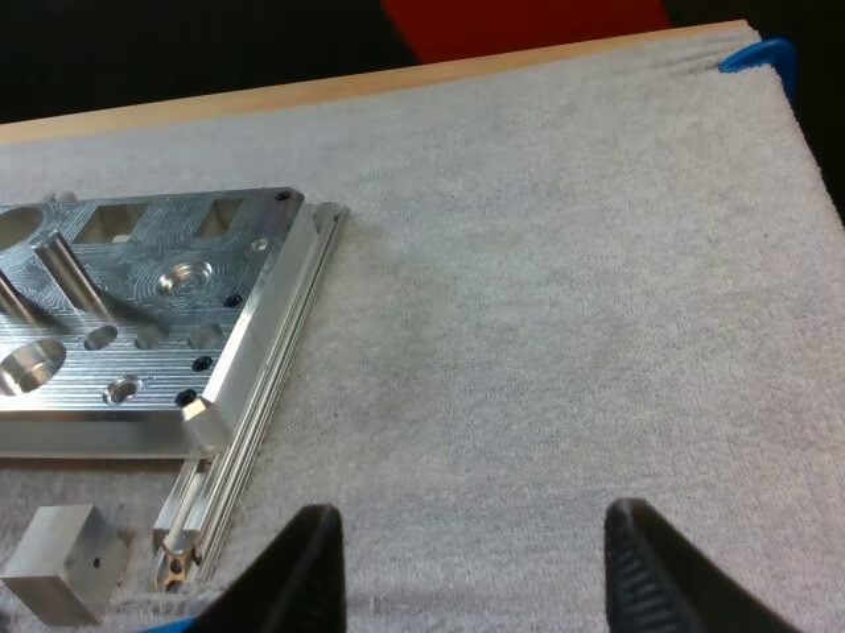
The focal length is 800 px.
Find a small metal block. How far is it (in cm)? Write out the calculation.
Pixel: (66, 566)
Edge pixels: (21, 538), (112, 587)
Span in pixels = sqrt((112 - 21)^2 + (587 - 538)^2) = 103 px
Physical span ≈ 4.7 cm
Depth = focal length * physical span / span in pixels = 800 * 4.7 / 103 = 36.5 cm
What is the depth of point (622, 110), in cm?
59.9
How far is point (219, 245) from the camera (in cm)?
47.5
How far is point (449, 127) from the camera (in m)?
0.63
